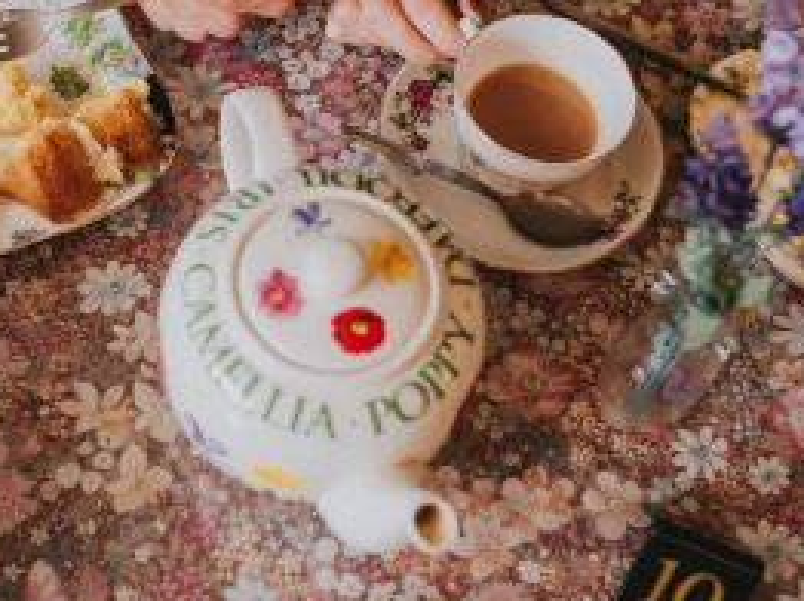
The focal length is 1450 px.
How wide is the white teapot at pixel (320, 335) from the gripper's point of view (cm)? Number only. 13.1
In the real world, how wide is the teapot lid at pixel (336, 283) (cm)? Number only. 8.4
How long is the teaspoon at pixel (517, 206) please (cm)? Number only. 13.7
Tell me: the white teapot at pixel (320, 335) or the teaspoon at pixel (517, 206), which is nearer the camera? white teapot
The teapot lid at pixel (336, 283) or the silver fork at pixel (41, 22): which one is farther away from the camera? silver fork
